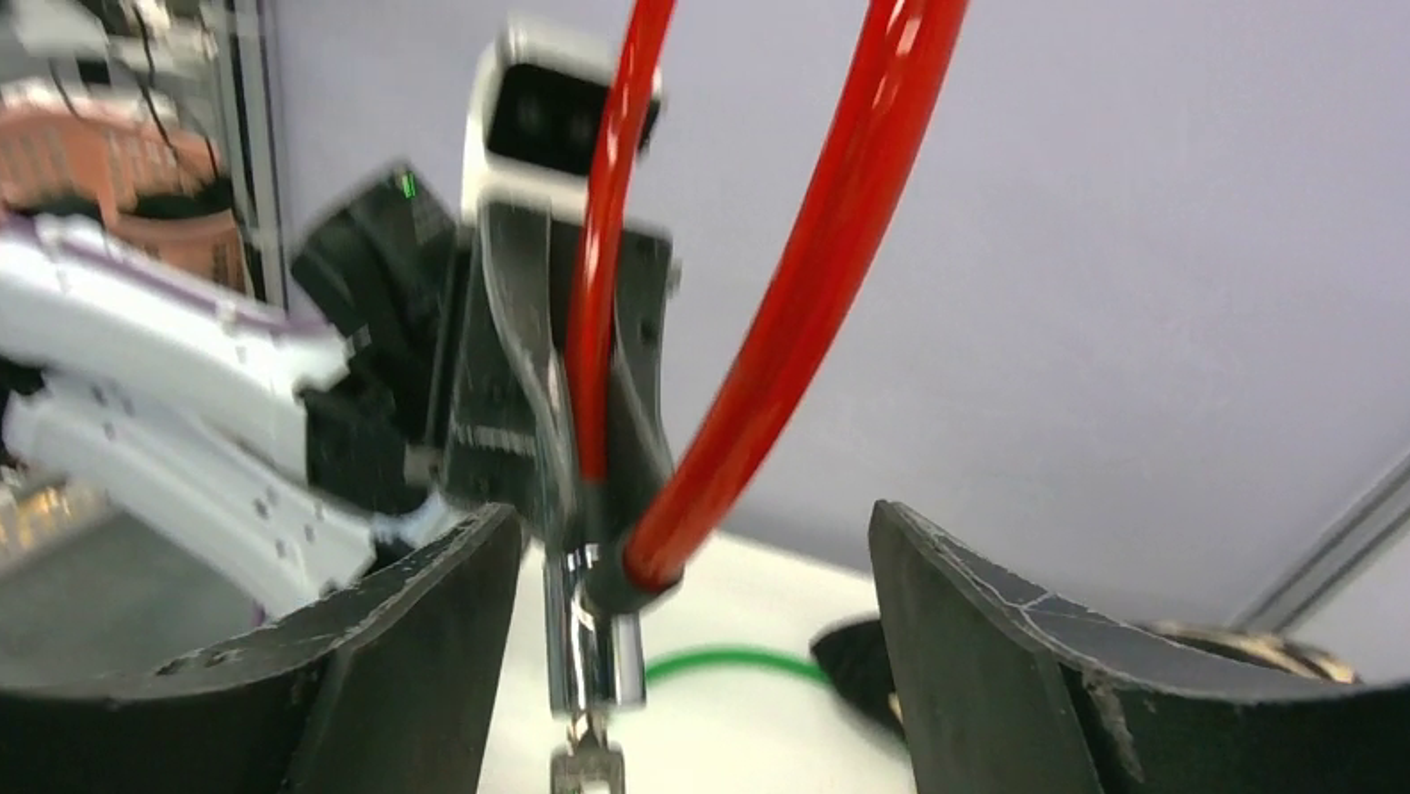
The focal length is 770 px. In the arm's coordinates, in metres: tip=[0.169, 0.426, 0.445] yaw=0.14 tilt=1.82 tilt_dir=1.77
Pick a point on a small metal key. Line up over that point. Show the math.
Small metal key: pixel (575, 793)
Spot straight below the gripper: (677, 566)
Error right in the image: about -0.008 m
Error up in the image: about -0.013 m
Image right, in the arm's axes = (cos(yaw), sin(yaw)) = (cos(0.14), sin(0.14)) = (0.990, 0.140)
Image up, in the arm's axes = (-sin(yaw), cos(yaw)) = (-0.140, 0.990)
Move = error right * image right + error up * image up = -0.008 * (0.990, 0.140) + (-0.013) * (-0.140, 0.990) = (-0.006, -0.014) m
Goal = tip + move = (0.169, 0.426) + (-0.006, -0.014) = (0.163, 0.412) m
Length of the move = sqrt((-0.006)^2 + (-0.014)^2) = 0.015 m
Lined up before the move (within 0.02 m)? 0.015 < 0.02, so yes
